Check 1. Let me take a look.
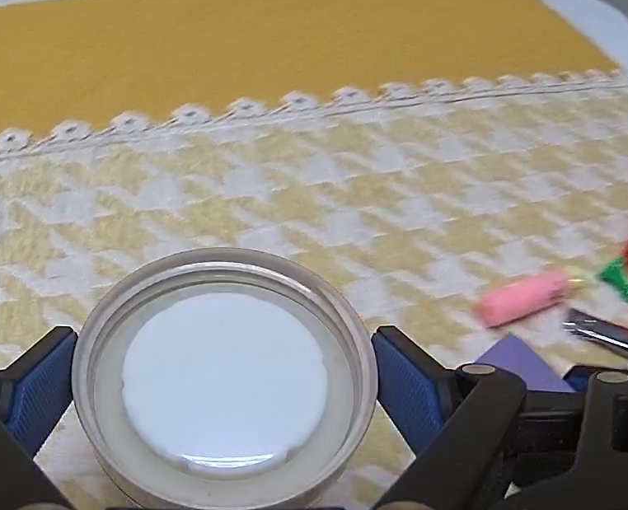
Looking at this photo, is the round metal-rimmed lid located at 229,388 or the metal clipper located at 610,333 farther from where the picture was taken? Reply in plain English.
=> Depth comparison of the round metal-rimmed lid located at 229,388 and the metal clipper located at 610,333: the farther is the metal clipper.
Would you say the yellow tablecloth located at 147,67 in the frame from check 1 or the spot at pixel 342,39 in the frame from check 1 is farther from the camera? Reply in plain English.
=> Of the two, the yellow tablecloth located at 147,67 in the frame from check 1 and the spot at pixel 342,39 in the frame from check 1, the farther is the spot at pixel 342,39 in the frame from check 1.
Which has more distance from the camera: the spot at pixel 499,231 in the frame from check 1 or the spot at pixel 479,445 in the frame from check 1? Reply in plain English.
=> Of the pair the spot at pixel 479,445 in the frame from check 1 and the spot at pixel 499,231 in the frame from check 1, the one farther out is the spot at pixel 499,231 in the frame from check 1.
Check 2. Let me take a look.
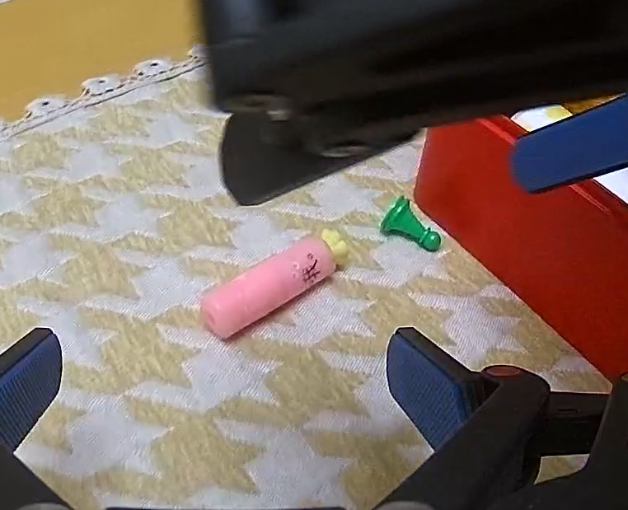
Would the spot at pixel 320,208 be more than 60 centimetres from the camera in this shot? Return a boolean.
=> false
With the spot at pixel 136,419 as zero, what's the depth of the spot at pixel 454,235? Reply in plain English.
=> From the viewpoint, the spot at pixel 454,235 is farther than the spot at pixel 136,419 by approximately 7.6 centimetres.
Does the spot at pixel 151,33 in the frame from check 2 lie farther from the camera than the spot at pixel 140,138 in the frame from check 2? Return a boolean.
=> true
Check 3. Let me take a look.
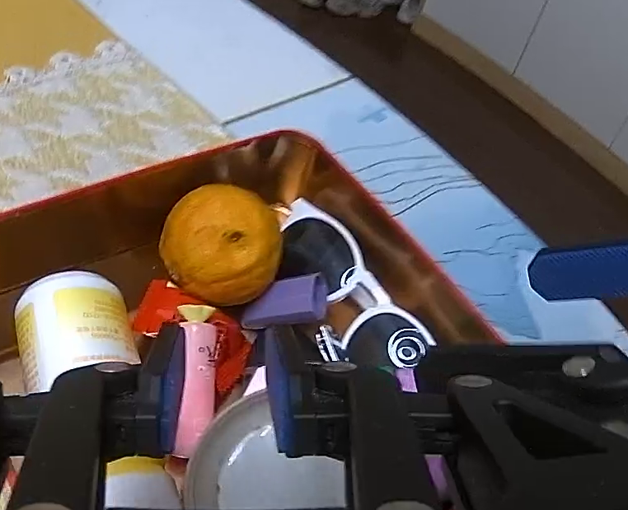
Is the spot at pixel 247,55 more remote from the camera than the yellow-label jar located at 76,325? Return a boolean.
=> true
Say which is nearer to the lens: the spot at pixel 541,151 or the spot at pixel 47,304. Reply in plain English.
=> Looking at the spot at pixel 541,151 and the spot at pixel 47,304, the camera sits closer to the spot at pixel 47,304.
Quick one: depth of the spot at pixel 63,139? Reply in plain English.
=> The picture puts the spot at pixel 63,139 at a depth of 33.3 centimetres.
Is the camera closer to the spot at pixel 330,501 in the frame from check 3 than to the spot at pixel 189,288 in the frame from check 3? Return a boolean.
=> true
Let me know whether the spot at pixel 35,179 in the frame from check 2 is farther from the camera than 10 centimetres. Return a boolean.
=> true
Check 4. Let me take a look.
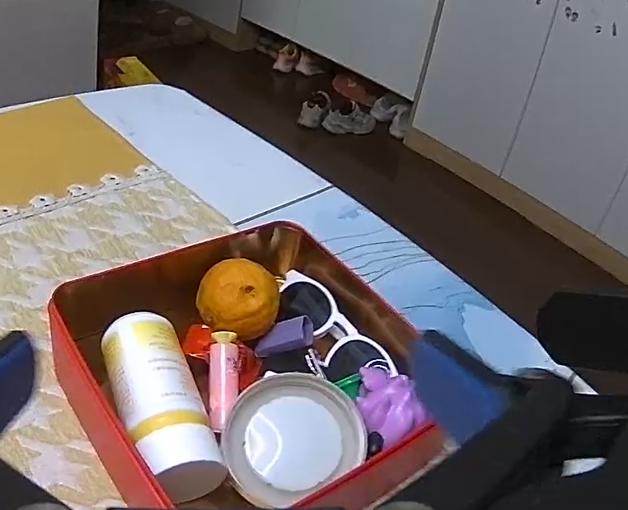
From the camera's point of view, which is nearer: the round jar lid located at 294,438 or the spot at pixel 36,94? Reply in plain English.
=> Looking at the round jar lid located at 294,438 and the spot at pixel 36,94, the camera sits closer to the round jar lid located at 294,438.
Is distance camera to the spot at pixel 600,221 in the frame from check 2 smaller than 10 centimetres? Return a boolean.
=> false
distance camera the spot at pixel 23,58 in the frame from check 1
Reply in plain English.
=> The distance from the camera to the spot at pixel 23,58 in the frame from check 1 is 36.4 centimetres.
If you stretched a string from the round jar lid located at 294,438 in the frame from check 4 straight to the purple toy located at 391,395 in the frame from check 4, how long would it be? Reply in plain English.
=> The 3D distance between the round jar lid located at 294,438 in the frame from check 4 and the purple toy located at 391,395 in the frame from check 4 comes to 5.8 centimetres.
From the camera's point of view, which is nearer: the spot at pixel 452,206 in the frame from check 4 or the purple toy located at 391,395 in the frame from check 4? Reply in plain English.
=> Between the spot at pixel 452,206 in the frame from check 4 and the purple toy located at 391,395 in the frame from check 4, the one that comes first in depth is the purple toy located at 391,395 in the frame from check 4.
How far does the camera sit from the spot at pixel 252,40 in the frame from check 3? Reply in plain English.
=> The spot at pixel 252,40 in the frame from check 3 appears at a camera distance of 45.4 centimetres.
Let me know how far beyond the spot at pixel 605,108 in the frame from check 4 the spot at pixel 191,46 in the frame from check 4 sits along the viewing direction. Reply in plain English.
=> The extra depth of the spot at pixel 191,46 in the frame from check 4 over the spot at pixel 605,108 in the frame from check 4 is 102.4 centimetres.
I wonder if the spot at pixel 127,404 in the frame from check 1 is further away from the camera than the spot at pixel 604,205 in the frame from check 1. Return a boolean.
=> false
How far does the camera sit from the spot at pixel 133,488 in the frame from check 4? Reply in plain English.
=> The spot at pixel 133,488 in the frame from check 4 sits 28.0 centimetres from the camera.
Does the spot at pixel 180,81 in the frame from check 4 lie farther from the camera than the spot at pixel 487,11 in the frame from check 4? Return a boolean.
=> true
